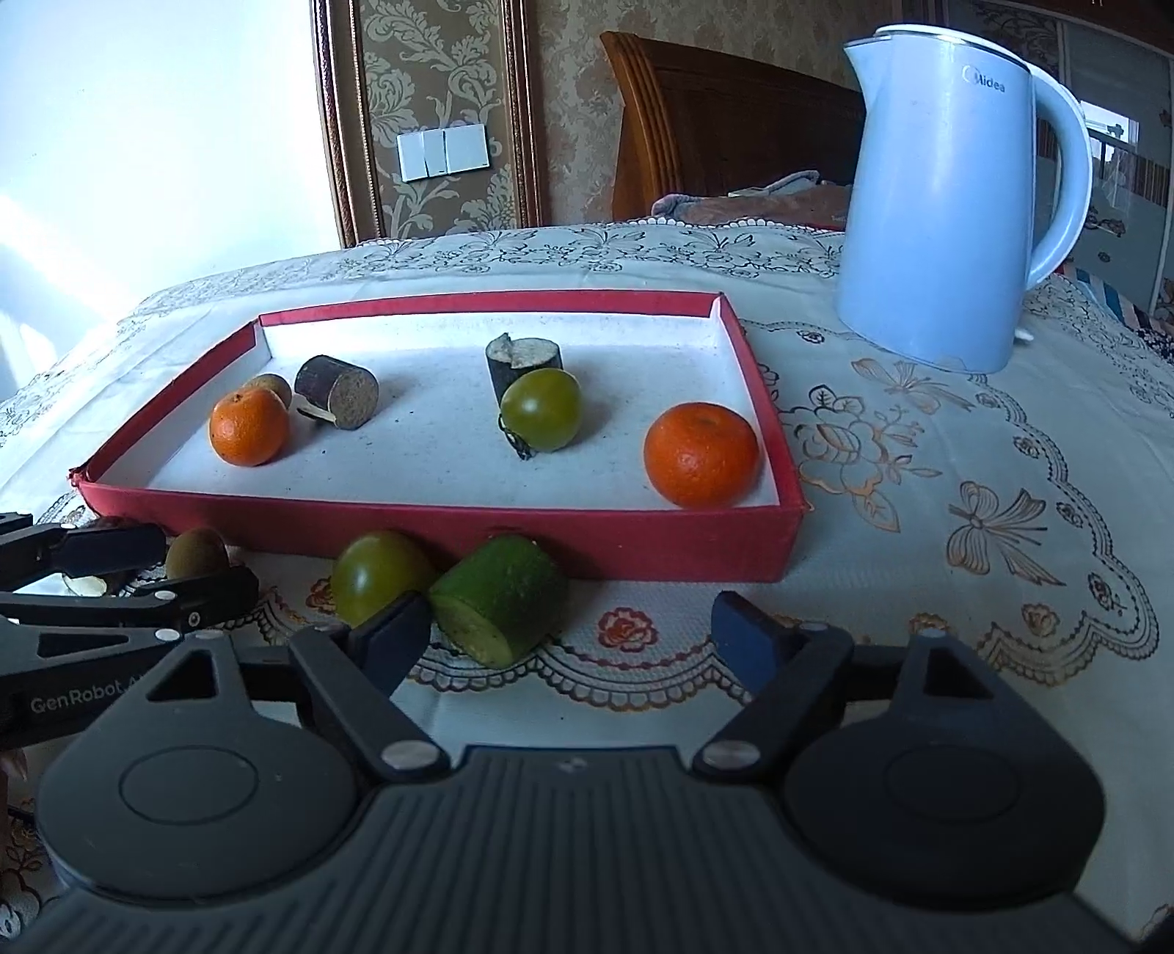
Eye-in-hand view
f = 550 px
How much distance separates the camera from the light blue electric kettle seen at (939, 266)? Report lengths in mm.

272 mm or so.

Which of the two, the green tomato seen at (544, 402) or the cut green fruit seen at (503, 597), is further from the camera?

The green tomato, it's more distant.

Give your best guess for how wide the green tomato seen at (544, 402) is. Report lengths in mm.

About 32 mm.

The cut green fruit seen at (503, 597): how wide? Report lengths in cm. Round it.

Best guess: 4 cm.

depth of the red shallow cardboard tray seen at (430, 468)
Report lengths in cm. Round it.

Estimated at 23 cm.

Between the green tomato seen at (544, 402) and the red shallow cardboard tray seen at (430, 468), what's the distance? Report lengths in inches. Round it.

About 2 in apart.

